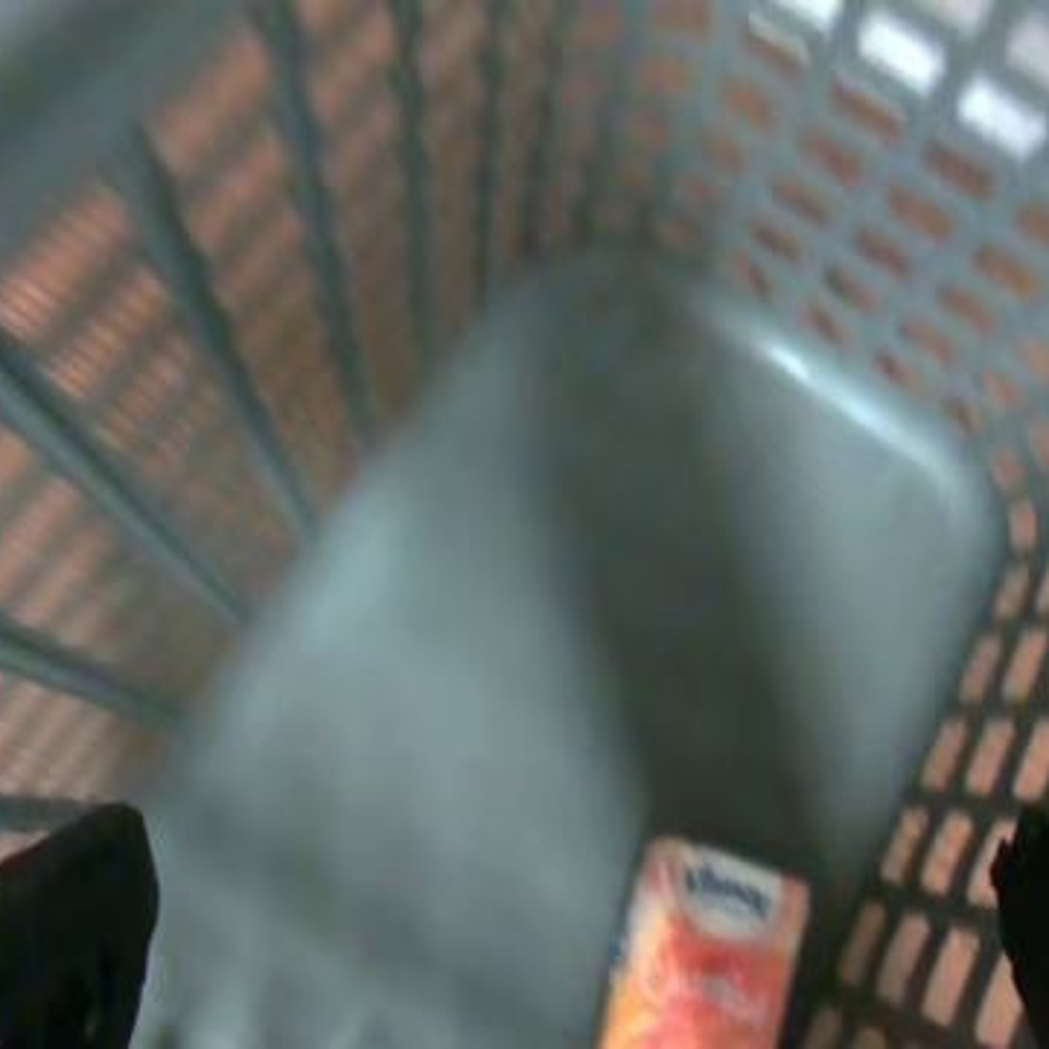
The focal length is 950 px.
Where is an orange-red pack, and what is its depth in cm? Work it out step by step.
Location: (700, 977)
Endpoints: (621, 939), (791, 981)
Span in the image = √((791 - 621)² + (981 - 939)²) = 175 px
Actual span ≈ 5.6 cm
Depth = focal length × actual span / span in the image = 950 × 5.6 / 175 = 30.4 cm
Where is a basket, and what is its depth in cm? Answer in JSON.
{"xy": [118, 249], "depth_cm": 15.5}
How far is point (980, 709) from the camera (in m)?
0.35
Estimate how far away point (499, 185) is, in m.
0.31
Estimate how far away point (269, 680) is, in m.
0.33
